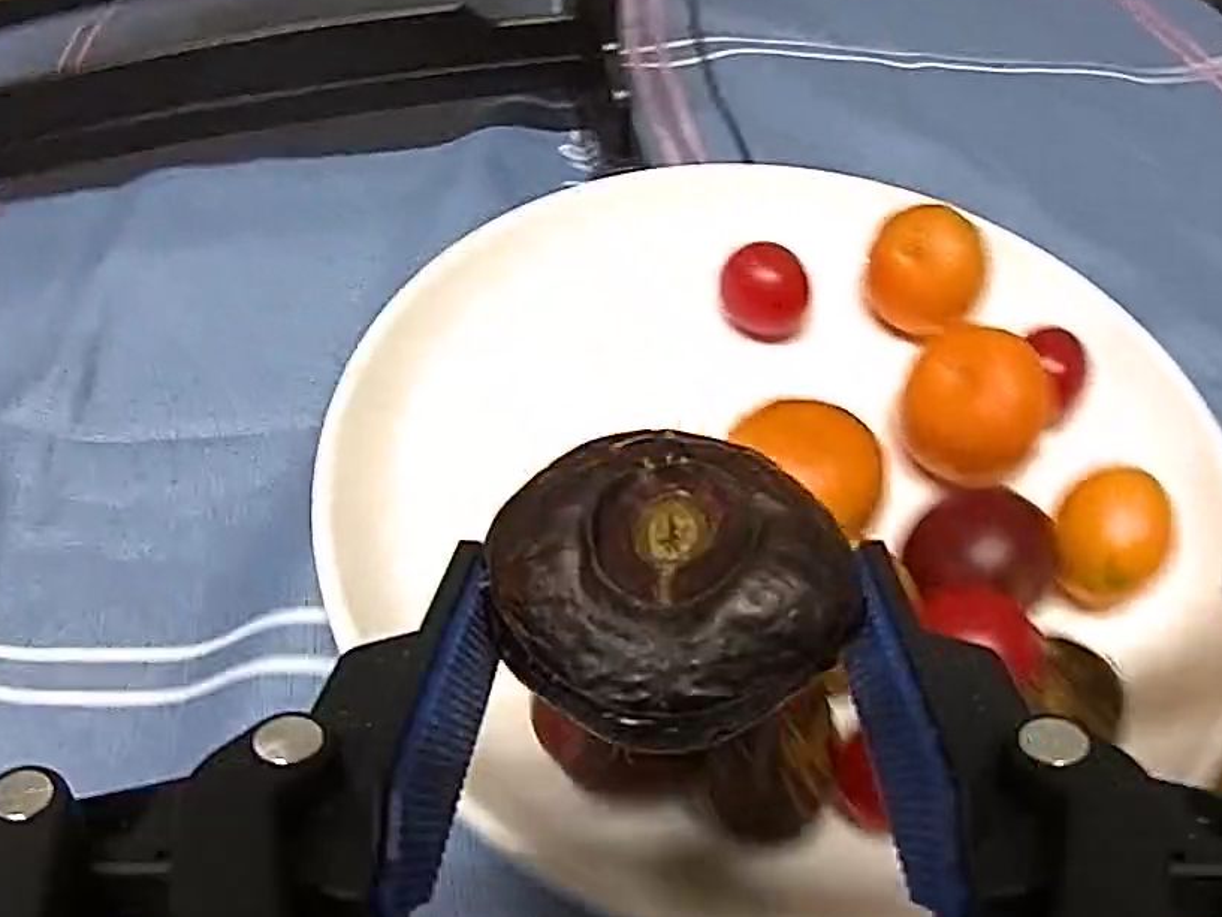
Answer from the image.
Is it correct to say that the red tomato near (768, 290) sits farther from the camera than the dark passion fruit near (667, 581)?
Yes.
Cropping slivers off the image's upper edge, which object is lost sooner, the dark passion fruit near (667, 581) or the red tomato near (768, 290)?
The red tomato.
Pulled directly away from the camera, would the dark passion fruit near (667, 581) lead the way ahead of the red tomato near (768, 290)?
No.
